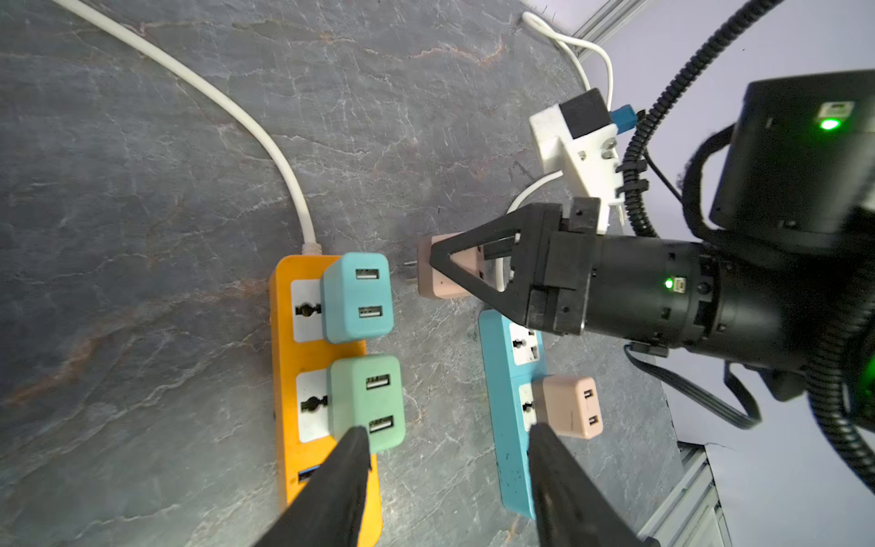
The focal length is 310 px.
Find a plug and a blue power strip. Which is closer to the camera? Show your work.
Plug: pixel (357, 287), depth ≈ 15.3 cm
Blue power strip: pixel (508, 377), depth ≈ 25.9 cm
Compare the depths: 15.3 < 25.9
Closer: plug
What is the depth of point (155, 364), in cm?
16.1
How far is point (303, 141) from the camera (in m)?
0.234
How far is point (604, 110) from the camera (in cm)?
18.4
